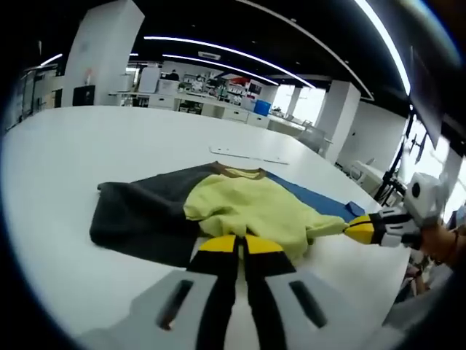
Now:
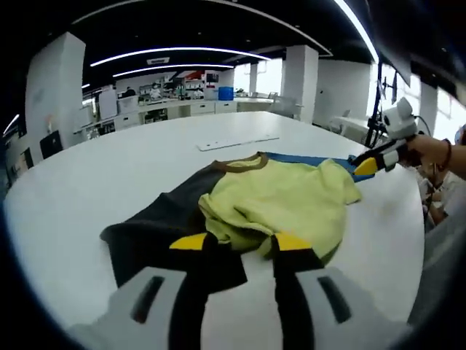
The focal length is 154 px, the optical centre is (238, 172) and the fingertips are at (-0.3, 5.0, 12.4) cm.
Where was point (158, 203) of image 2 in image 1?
[154, 180]
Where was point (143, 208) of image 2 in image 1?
[141, 179]
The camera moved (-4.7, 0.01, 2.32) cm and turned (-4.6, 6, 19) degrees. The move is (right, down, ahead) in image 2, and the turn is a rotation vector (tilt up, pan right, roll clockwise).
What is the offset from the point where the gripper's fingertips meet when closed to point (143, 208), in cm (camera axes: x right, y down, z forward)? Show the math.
Same point in image 1: (141, 179)
Lens distortion: too large to triangulate
Depth ≈ 21.1 cm
Right of the camera ≈ -15.7 cm
Down from the camera ≈ 6.0 cm
From the fingertips = (right, down, depth) − fingertips = (-15.7, 6.0, 21.1) − (-0.3, 5.0, 12.4) = (-15.4, 1.0, 8.7) cm
Is that point where the fingertips would close? no
